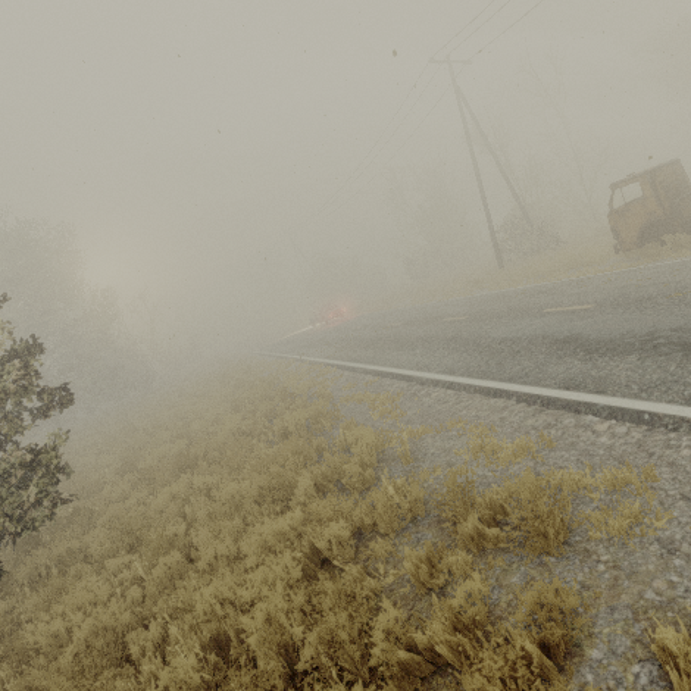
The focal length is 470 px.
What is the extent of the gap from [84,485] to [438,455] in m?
10.7

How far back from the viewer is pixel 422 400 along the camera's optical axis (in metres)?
9.67

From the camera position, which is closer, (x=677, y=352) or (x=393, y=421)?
(x=677, y=352)

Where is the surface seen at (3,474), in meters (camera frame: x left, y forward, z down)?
(5.99, 8.30, 2.21)

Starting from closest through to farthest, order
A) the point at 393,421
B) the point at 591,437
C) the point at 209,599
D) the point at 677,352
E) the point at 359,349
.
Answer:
the point at 209,599 → the point at 591,437 → the point at 677,352 → the point at 393,421 → the point at 359,349

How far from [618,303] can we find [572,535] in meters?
7.05

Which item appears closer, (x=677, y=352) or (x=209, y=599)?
(x=209, y=599)

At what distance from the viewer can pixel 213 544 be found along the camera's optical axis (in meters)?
6.15

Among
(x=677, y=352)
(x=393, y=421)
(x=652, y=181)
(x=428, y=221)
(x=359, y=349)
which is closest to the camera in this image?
(x=677, y=352)

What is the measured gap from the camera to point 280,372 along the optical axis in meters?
21.3

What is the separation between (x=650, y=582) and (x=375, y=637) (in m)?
2.01

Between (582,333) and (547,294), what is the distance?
5.24 meters

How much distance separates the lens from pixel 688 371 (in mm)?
5984

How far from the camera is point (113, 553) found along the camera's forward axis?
784 cm

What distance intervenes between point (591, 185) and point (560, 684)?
33.0m

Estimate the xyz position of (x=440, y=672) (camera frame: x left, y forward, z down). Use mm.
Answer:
(-676, 3701, 2338)

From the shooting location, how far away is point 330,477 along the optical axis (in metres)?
7.31

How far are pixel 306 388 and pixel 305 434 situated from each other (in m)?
3.78

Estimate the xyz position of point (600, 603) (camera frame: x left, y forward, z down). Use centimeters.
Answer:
(-180, 362, 181)

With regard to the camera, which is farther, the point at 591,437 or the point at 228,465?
the point at 228,465

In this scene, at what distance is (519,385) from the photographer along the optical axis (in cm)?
790

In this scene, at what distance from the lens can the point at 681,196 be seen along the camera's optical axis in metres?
14.6

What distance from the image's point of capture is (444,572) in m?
4.59
